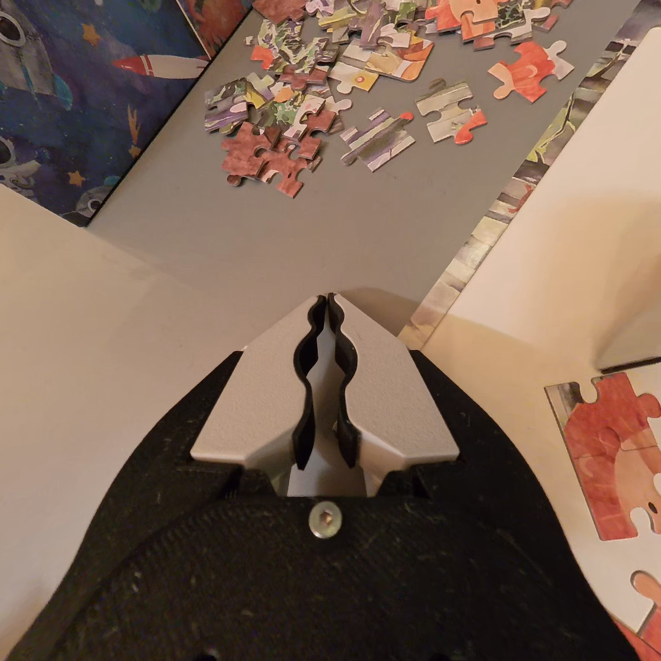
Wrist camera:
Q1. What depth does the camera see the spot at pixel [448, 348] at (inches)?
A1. about 5.5 inches

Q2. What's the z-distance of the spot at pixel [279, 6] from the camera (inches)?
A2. about 7.8 inches

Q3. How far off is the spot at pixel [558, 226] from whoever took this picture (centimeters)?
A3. about 14.2 centimeters

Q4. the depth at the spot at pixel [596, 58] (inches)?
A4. about 6.2 inches

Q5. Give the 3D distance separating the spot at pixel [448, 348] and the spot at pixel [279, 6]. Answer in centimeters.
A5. about 26.6 centimeters

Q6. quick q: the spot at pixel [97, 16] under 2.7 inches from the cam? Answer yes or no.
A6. no

